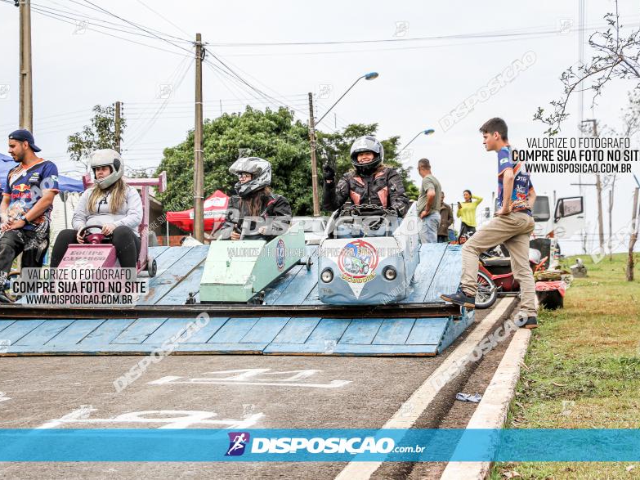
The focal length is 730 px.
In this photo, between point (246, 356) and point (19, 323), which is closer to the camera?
point (246, 356)

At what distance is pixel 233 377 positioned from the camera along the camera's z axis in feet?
20.5

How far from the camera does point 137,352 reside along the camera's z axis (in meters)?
7.74

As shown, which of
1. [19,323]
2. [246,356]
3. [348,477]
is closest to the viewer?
[348,477]

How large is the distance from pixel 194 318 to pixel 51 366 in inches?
74.4

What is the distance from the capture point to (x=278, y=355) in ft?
24.6

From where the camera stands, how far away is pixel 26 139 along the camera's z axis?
897 centimetres

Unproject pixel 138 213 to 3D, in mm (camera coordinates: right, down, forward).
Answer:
(-2359, -340, 9499)

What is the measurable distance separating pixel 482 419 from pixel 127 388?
2.88 meters

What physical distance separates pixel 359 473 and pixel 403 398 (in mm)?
1737

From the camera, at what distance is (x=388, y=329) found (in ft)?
25.9

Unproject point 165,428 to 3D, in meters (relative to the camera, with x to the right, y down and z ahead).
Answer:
(-0.95, 1.15, 4.47)

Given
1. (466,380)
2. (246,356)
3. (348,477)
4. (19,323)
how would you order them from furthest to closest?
(19,323)
(246,356)
(466,380)
(348,477)

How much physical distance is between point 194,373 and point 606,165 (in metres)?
8.28

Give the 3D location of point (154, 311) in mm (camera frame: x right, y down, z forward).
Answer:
(-1998, 870, 8841)

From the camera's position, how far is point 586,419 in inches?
184

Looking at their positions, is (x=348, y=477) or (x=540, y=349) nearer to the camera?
(x=348, y=477)

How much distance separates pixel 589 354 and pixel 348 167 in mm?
36207

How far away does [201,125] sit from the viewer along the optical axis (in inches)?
1030

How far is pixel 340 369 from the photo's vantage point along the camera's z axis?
659 centimetres

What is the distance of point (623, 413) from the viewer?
15.7 ft

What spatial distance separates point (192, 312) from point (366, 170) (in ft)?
9.52

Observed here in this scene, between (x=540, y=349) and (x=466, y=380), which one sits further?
(x=540, y=349)
